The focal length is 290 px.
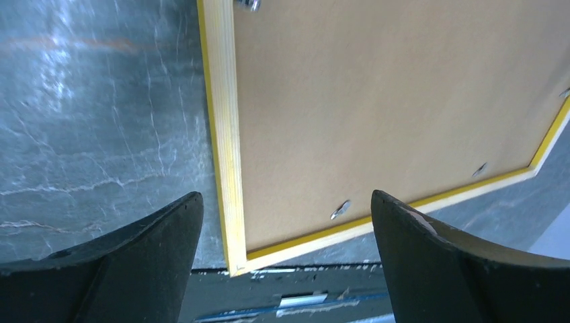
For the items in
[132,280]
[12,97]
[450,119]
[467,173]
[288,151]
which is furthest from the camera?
[467,173]

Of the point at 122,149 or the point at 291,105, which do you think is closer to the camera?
the point at 122,149

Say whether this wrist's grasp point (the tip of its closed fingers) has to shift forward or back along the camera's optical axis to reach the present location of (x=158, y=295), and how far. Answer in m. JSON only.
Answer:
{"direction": "back", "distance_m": 0.052}

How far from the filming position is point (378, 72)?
0.748 feet

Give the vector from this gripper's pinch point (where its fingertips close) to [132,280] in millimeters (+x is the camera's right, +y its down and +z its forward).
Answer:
(-43, 15, -67)

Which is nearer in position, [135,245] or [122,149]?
[135,245]

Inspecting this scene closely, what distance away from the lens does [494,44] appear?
266 millimetres

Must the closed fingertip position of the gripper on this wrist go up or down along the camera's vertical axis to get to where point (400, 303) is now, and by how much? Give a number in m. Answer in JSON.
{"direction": "down", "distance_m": 0.035}

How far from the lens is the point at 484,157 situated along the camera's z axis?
1.178 ft

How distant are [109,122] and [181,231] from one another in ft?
0.302

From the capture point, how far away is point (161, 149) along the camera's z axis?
0.187 meters

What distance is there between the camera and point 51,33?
0.137 metres

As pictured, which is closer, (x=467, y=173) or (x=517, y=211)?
(x=467, y=173)

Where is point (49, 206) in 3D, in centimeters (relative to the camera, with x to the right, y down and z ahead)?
(-14.7, 2.7, 17.6)

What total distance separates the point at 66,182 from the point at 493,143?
0.424 metres

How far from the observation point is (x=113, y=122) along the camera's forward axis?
0.549ft

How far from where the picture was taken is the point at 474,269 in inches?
2.62

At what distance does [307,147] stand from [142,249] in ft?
0.541

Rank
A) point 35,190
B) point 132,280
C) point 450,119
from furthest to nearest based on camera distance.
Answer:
point 450,119 → point 35,190 → point 132,280

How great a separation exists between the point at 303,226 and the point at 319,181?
0.171 feet

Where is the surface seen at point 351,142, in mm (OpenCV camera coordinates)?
(54, -17, 254)

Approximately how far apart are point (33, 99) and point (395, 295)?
0.195m

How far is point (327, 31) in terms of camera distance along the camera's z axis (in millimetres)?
194

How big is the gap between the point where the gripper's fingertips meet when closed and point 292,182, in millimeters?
99

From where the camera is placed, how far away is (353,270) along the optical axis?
0.363 m

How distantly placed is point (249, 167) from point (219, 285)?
0.130 meters

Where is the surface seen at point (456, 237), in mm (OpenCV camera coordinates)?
(50, 23, 87)
